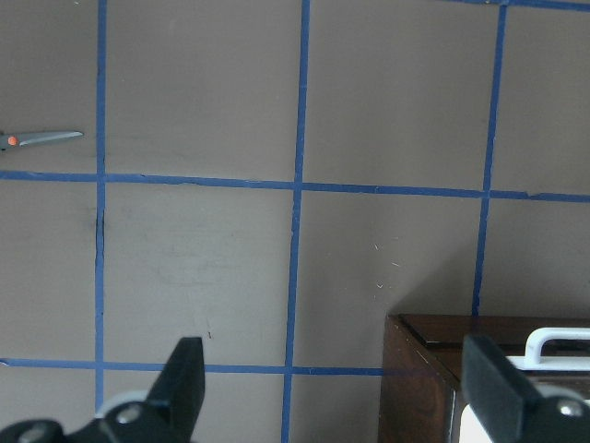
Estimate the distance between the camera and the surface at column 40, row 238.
Its depth is about 52.6 cm.
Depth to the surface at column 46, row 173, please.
Somewhere near 52.3 cm.
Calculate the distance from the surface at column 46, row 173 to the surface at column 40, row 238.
The distance is about 8.1 cm.
